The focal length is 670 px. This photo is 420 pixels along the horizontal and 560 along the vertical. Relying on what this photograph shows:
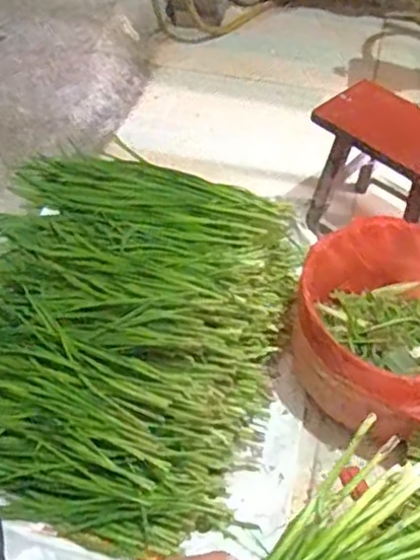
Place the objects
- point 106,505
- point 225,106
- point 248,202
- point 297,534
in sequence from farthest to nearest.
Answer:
1. point 225,106
2. point 248,202
3. point 106,505
4. point 297,534

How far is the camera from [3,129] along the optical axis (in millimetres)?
1330

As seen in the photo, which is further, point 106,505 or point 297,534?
point 106,505

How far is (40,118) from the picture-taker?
53.94 inches

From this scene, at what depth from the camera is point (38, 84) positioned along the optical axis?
56.07 inches

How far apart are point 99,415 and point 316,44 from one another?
1.135 metres

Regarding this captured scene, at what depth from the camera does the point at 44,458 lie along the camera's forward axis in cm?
89.1

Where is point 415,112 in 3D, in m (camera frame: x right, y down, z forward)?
(0.344, -0.283, 1.099)

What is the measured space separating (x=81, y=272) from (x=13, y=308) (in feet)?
0.403

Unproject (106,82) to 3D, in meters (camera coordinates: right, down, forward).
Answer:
(-0.238, -0.453, 1.494)

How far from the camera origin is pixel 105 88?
1.483 metres

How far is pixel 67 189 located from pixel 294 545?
40.28 inches

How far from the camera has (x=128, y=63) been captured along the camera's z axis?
1553 millimetres

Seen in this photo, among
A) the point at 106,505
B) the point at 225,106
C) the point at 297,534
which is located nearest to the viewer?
the point at 297,534

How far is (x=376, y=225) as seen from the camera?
100.6 centimetres

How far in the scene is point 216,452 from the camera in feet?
2.993

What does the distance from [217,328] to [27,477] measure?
1.026 feet

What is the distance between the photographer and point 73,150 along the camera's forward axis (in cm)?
141.0

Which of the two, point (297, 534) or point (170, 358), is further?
point (170, 358)

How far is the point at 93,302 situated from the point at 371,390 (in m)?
0.412

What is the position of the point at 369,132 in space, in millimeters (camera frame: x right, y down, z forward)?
(259, -241, 1066)

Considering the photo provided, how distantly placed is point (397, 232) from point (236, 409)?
354mm

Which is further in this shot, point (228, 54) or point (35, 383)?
point (228, 54)
